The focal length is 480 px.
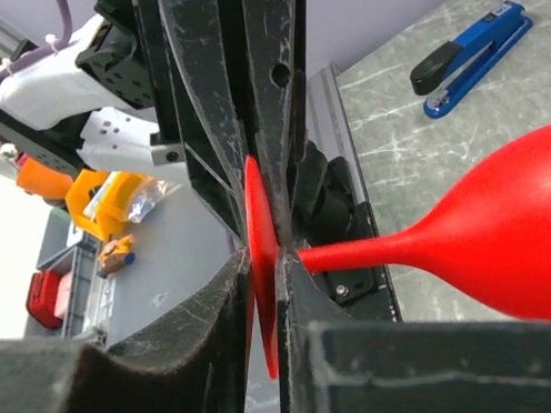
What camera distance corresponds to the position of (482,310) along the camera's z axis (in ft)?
1.394

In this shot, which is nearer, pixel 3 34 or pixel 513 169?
pixel 513 169

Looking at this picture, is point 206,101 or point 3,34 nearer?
point 206,101

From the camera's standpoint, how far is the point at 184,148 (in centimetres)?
22.2

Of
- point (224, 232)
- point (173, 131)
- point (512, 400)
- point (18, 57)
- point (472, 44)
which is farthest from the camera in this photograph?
point (224, 232)

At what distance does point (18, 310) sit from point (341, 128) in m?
2.405

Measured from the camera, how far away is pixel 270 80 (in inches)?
7.38

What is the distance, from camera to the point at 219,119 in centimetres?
18.5

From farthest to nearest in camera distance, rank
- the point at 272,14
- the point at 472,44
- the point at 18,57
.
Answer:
1. the point at 472,44
2. the point at 18,57
3. the point at 272,14

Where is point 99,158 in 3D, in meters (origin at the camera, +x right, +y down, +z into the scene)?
(-0.186, -0.051, 0.511)

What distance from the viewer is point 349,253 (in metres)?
0.163

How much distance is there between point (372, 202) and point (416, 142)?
88 mm

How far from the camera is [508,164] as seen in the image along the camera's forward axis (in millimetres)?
150

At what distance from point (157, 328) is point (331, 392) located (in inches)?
2.27

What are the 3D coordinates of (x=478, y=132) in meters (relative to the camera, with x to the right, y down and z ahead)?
(0.220, -0.080, 0.515)

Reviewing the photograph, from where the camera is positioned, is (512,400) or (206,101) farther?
(206,101)

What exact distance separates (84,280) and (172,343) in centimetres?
258.8

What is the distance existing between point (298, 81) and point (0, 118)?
0.371 m

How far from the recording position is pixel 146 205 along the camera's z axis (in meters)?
0.895

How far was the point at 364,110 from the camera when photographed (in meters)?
0.651

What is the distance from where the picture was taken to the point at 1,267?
2560mm

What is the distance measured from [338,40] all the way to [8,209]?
8.714ft

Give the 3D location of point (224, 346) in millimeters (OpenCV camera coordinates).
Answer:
(-10, 28, 95)
